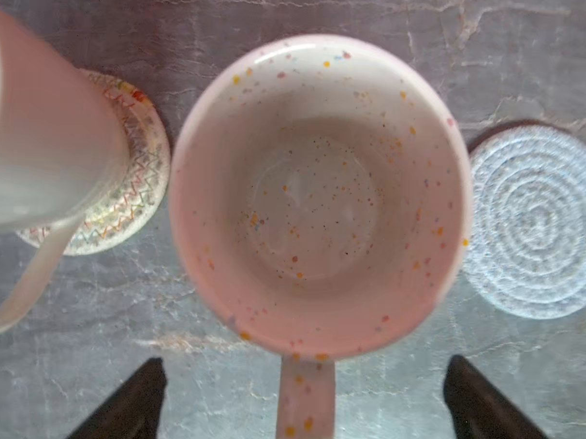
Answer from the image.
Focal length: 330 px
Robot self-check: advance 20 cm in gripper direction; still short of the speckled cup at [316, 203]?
No.
